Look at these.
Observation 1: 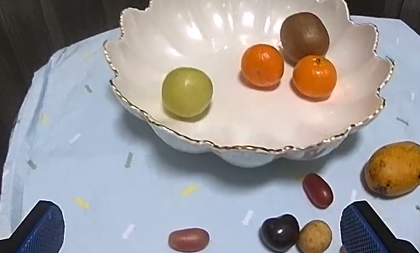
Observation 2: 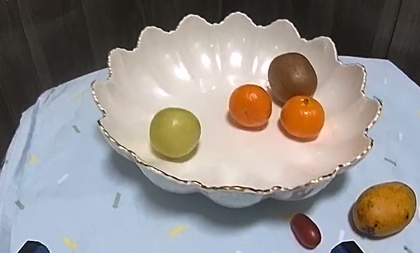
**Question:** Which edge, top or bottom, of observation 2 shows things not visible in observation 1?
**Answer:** Top

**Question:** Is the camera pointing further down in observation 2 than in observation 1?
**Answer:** No

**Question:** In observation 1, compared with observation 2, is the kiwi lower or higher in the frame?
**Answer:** Higher

